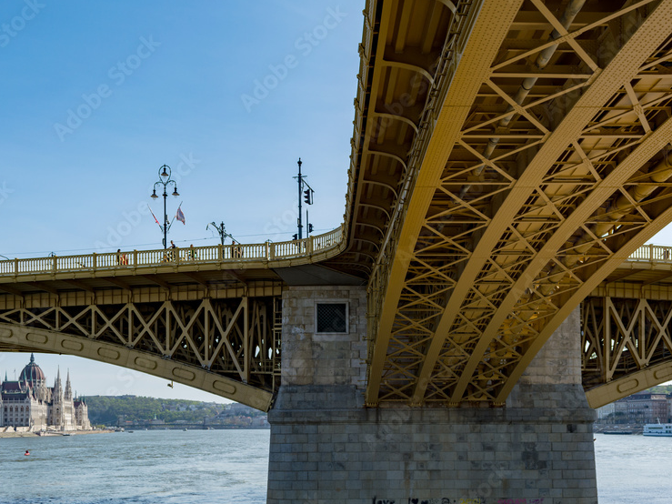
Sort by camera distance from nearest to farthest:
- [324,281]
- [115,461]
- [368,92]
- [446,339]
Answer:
[368,92]
[446,339]
[324,281]
[115,461]

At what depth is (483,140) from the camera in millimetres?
14982

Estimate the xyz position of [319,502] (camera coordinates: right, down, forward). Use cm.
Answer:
(-56, 856, 2856)

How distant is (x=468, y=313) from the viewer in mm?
24805

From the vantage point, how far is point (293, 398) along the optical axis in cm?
2973

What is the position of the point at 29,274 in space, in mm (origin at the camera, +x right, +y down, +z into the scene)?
(-11958, 868, 32636)

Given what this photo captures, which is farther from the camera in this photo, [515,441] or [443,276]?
[515,441]

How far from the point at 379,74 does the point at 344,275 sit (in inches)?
671

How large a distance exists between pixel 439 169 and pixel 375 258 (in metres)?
12.9

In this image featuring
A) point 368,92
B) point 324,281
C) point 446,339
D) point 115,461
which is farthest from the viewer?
point 115,461

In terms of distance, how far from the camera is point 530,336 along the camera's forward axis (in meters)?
26.5

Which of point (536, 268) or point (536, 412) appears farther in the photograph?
point (536, 412)

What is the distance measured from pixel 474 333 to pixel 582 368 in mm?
9053

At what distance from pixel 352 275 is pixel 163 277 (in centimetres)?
744

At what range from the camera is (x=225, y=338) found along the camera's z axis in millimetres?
32023

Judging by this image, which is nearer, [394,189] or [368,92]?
[368,92]

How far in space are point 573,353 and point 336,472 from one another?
9753 millimetres

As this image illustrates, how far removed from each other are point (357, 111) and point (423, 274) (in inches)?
267

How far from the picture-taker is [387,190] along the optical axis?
21.9 m

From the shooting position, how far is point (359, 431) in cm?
2925

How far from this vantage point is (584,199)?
16878mm

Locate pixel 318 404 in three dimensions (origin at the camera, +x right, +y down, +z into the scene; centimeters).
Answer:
(-61, 541, 2961)

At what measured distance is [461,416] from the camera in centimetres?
2966
